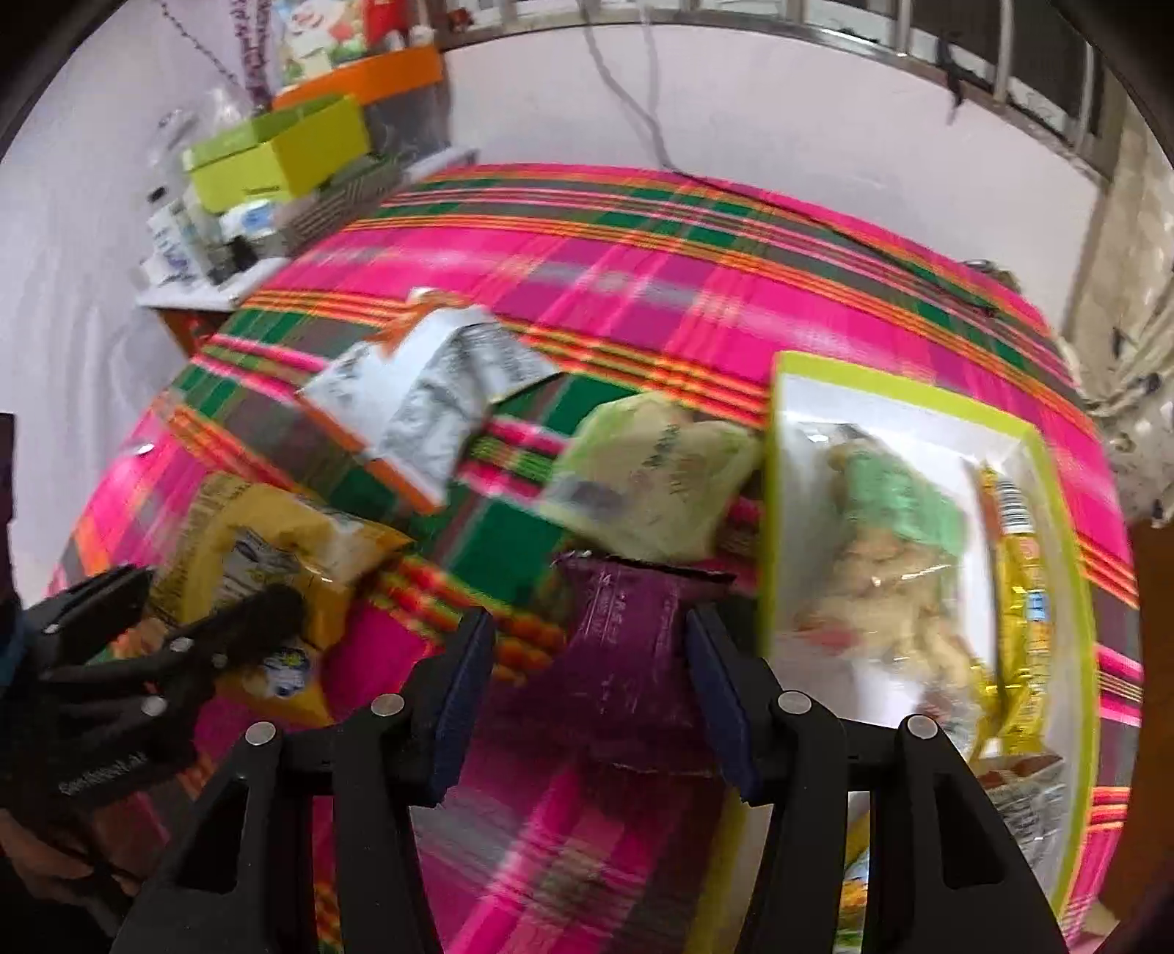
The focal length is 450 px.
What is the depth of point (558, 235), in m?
0.304
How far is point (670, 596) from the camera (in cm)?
12.0
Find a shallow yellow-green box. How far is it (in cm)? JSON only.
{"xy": [291, 164], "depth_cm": 32.7}
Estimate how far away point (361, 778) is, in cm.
5.5
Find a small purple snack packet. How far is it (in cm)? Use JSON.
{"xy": [617, 700], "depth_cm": 10.8}
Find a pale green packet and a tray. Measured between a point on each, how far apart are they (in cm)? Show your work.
Pale green packet: at (646, 481), depth ≈ 15.4 cm
Tray: at (943, 432), depth ≈ 15.9 cm
Gap across the image ≈ 14.7 cm
Depth gap = 15.9 - 15.4 = 0.5 cm
Total distance = sqrt(gap across the image^2 + depth gap^2) = sqrt(14.7^2 + 0.5^2) = 14.7 cm
